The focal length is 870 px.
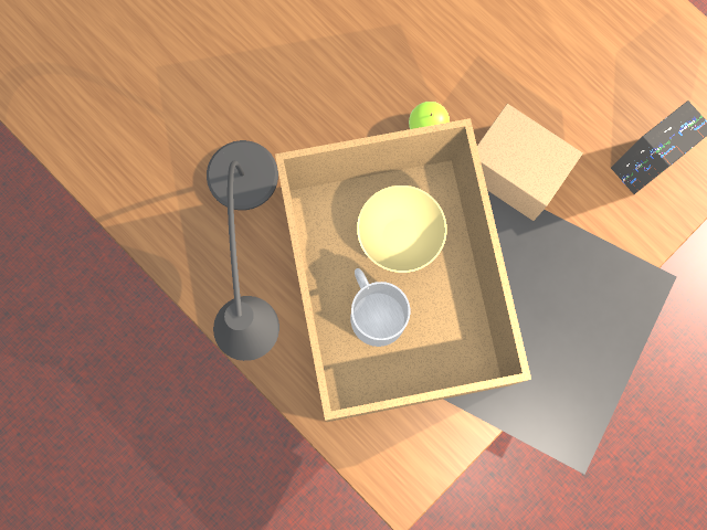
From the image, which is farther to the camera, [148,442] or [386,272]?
[148,442]

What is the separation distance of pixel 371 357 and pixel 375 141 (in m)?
0.35

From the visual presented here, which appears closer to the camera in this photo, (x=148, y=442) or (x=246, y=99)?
(x=246, y=99)

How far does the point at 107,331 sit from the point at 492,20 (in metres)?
1.13

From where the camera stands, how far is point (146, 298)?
205.4cm

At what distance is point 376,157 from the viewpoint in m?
1.38

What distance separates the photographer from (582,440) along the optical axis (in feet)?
4.58

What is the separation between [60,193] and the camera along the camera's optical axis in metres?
2.10

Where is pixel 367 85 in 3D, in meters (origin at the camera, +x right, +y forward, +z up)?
(0.024, 1.508, 0.311)

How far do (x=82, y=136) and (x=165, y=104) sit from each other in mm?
150

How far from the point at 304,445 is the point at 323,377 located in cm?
79.8

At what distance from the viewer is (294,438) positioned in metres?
2.00

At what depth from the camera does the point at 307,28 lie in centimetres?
152.7

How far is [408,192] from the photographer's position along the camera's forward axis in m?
1.43

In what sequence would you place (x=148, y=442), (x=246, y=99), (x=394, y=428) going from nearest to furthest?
(x=394, y=428) < (x=246, y=99) < (x=148, y=442)

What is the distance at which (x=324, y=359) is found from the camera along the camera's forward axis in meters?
1.41

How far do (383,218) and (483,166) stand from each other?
0.19m

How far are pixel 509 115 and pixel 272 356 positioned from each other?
545 mm

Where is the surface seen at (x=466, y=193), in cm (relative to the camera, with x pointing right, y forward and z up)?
(18.2, 140.3, 11.5)

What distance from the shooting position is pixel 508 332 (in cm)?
128.7

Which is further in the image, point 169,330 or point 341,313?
point 169,330

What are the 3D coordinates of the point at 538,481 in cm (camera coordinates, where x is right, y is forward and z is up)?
(42.2, 198.5, -49.5)

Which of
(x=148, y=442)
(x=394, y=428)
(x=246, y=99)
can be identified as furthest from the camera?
(x=148, y=442)
